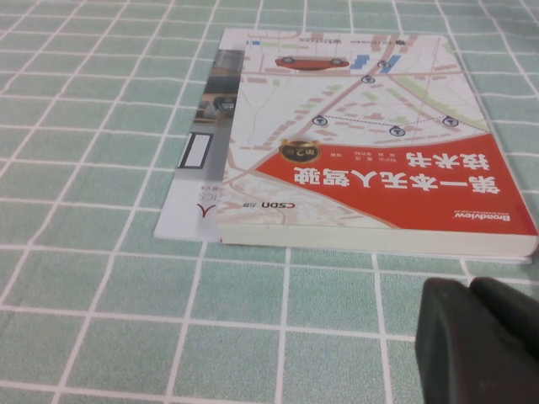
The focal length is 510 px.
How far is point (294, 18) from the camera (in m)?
0.55
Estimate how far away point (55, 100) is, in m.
0.45
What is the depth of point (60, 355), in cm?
25.9
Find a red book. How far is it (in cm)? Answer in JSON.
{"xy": [370, 160], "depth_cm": 33.5}
